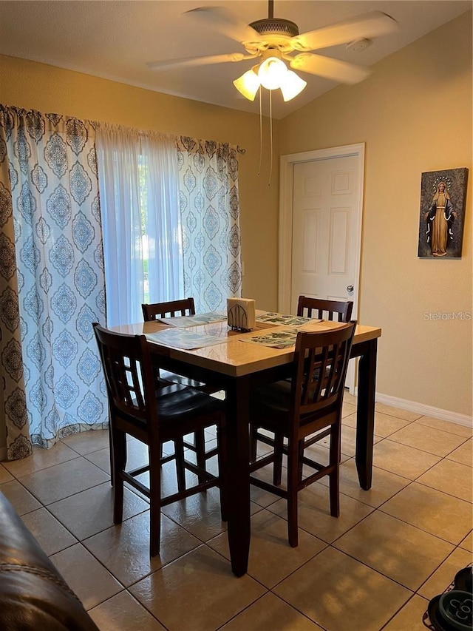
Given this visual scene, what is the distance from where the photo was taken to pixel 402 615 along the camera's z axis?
1.71 m

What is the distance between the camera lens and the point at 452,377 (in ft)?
11.2

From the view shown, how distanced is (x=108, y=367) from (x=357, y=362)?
2571 mm

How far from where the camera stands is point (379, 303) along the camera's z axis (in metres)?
3.80

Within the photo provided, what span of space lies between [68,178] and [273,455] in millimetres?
2162

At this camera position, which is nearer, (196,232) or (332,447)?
(332,447)

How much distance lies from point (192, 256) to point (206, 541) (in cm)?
227

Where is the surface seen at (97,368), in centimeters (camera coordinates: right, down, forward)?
(-99, 38, 329)

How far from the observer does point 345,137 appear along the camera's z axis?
3857 millimetres

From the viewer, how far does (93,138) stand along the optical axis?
3064mm

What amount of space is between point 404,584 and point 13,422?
7.75ft

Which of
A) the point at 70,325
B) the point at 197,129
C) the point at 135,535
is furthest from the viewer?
the point at 197,129

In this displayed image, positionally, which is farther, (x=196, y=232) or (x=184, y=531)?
(x=196, y=232)

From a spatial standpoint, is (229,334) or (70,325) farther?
(70,325)

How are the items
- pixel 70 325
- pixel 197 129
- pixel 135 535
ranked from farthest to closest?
pixel 197 129 → pixel 70 325 → pixel 135 535

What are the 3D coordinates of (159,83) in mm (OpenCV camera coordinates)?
(-563, -1686, 3340)

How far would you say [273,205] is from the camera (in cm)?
441

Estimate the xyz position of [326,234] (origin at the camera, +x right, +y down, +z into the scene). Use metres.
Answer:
(0.82, -0.73, 4.17)

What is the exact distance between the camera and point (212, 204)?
151 inches

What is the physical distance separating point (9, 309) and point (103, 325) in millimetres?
660

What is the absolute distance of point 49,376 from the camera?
119 inches

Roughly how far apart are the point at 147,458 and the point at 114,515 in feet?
2.35

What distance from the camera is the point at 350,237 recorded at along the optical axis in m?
3.96
